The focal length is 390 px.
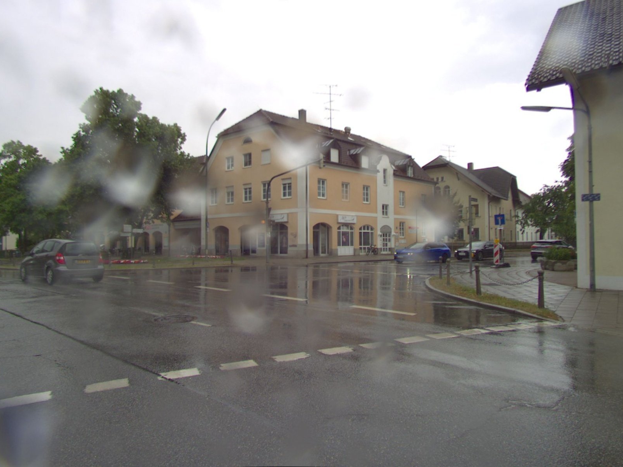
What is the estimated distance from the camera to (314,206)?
1271 inches

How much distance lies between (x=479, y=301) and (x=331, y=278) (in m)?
23.8

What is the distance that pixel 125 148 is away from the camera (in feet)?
98.0

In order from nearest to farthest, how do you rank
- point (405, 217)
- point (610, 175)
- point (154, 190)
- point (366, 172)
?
point (610, 175) → point (154, 190) → point (366, 172) → point (405, 217)

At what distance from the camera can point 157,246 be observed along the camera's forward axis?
4666cm

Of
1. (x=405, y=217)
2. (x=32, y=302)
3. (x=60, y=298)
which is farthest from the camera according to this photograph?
(x=405, y=217)

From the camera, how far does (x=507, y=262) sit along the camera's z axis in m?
22.3

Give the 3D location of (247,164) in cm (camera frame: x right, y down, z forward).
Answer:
(-695, -732, 4183)

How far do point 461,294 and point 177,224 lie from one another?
3529cm

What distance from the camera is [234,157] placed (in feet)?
118

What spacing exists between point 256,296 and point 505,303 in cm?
2644

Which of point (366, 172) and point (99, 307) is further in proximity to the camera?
point (366, 172)

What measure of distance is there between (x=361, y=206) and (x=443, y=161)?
2900cm

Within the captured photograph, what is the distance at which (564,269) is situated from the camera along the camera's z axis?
1761cm

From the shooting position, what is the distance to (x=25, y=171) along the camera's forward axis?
4834cm

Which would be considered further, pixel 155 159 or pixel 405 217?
pixel 405 217

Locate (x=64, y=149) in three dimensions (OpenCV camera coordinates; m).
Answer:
(-20.00, -6.63, 30.28)

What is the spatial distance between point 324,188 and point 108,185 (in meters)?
16.9

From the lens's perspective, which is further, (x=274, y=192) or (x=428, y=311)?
(x=428, y=311)

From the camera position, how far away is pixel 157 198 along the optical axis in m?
29.7

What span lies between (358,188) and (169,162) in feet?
55.6

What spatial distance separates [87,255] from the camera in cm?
1245

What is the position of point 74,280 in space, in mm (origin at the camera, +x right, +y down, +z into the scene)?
(-7439, 1442, 11781)
